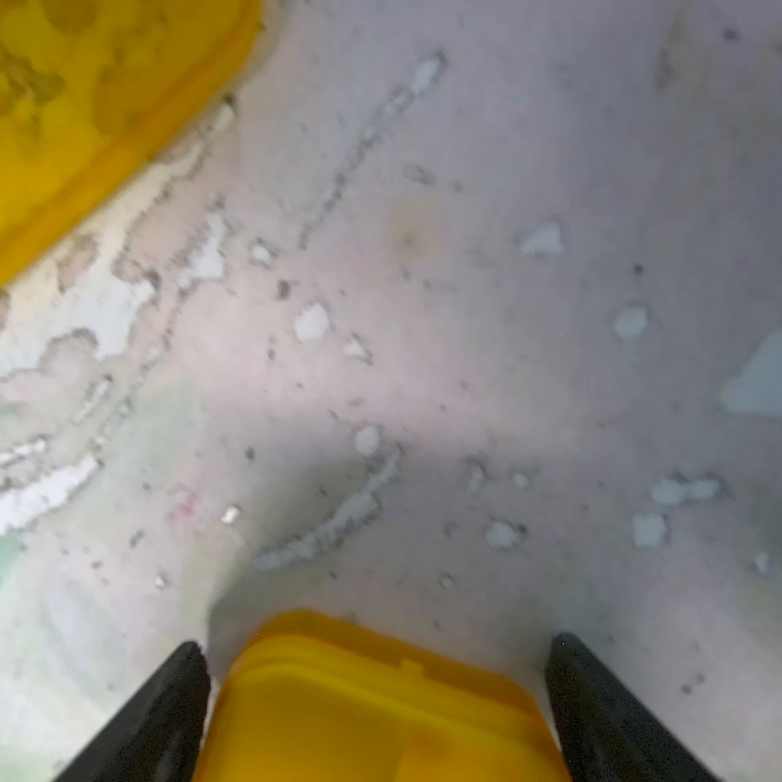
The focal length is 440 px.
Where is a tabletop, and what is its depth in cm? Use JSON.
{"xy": [616, 271], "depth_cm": 8.7}
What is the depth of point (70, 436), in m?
0.096
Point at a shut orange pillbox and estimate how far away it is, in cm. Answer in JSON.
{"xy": [379, 717], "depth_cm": 8.3}
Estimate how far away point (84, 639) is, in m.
0.102
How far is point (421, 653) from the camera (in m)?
0.096
